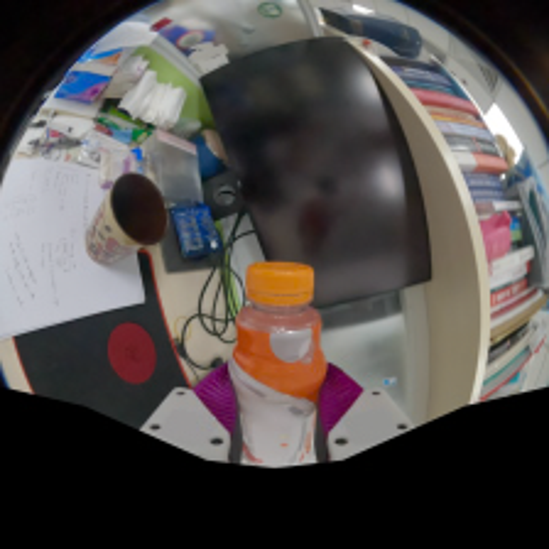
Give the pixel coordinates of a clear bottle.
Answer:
[278, 368]

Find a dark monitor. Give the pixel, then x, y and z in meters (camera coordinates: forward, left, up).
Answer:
(307, 160), at (0.327, -0.054, 0.192)

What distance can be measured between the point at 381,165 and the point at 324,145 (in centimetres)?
10.3

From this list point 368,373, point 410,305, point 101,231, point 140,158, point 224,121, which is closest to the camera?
point 101,231

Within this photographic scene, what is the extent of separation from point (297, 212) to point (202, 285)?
0.251 meters

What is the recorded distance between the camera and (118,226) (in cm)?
15.2

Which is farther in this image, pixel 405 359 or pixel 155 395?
pixel 405 359

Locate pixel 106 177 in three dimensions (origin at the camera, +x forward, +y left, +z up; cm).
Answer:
(21.2, 24.9, 14.1)

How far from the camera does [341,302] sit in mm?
409

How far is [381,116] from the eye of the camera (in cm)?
26.3

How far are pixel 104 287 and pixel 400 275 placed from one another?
488 mm

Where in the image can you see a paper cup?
[123, 221]

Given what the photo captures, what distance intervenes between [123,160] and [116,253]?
183 mm

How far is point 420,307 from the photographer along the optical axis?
416 mm

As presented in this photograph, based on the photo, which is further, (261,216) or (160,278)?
(261,216)

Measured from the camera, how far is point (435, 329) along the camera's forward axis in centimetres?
36.4

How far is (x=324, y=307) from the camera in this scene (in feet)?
1.383

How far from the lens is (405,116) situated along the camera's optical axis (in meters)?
0.227

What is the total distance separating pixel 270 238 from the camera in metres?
0.393

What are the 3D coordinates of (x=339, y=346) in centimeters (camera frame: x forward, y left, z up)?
(48.0, -15.3, -17.7)
